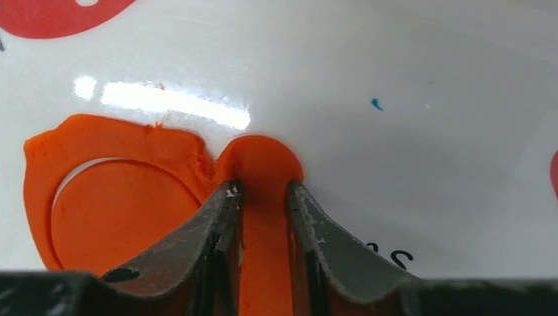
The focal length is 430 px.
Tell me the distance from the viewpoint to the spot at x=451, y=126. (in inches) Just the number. 5.4
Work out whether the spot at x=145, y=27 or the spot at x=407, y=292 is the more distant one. spot at x=145, y=27
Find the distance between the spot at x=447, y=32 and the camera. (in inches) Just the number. 5.0
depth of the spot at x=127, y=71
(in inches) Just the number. 5.6
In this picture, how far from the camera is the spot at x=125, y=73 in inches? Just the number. 5.6
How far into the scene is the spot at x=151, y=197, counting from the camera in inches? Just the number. 6.2
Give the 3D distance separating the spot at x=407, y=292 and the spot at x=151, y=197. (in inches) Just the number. 5.3
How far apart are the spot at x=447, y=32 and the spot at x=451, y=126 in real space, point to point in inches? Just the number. 1.2
